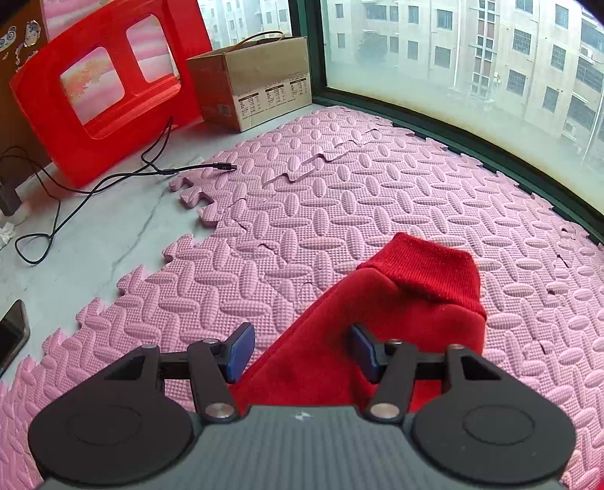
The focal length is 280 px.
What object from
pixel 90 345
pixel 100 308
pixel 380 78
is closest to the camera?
pixel 90 345

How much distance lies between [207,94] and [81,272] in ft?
1.188

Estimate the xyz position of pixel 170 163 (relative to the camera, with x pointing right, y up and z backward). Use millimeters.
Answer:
(-201, 150, -379)

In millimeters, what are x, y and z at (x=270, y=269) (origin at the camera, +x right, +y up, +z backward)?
(-24, -6, -218)

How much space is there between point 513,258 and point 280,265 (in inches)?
8.12

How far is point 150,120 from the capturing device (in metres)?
0.428

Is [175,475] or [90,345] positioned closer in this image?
[175,475]

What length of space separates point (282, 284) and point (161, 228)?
0.541 ft

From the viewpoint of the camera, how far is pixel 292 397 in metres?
0.140

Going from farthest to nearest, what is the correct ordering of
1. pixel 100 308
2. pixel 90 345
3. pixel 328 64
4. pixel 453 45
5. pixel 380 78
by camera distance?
pixel 328 64
pixel 380 78
pixel 453 45
pixel 100 308
pixel 90 345

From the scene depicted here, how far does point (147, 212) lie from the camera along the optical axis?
304mm

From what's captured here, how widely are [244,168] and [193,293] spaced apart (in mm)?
176

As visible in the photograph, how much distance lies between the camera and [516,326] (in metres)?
0.160

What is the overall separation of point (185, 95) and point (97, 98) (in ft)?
1.426

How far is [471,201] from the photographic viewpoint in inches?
9.75

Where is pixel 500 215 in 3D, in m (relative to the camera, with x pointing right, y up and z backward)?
(0.203, 0.046, -0.231)

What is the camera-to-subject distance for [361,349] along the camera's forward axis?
0.387 feet

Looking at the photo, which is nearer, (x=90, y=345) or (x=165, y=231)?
(x=90, y=345)

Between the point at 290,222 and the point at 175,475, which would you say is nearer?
the point at 175,475

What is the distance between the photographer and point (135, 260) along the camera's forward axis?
250mm

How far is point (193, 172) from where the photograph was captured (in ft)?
1.096

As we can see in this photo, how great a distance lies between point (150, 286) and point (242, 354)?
14.4cm

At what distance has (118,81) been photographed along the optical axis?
56.9 centimetres
